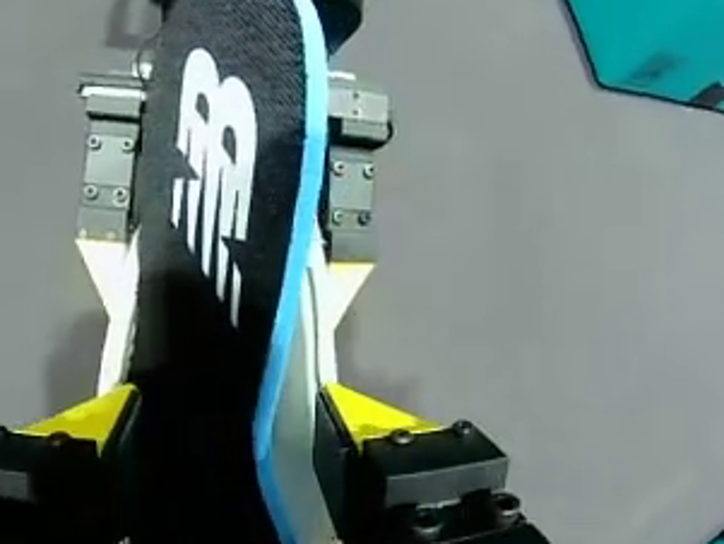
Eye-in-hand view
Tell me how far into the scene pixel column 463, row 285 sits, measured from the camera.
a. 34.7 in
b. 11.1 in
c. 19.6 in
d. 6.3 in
b
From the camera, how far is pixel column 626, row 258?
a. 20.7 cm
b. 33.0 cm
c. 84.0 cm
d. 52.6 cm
b
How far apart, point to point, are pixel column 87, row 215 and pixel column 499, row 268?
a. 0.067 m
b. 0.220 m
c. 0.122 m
b
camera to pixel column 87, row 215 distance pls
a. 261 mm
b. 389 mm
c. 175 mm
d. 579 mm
c
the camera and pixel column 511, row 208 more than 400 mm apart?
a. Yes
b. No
b
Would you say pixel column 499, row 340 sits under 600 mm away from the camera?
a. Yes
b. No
a
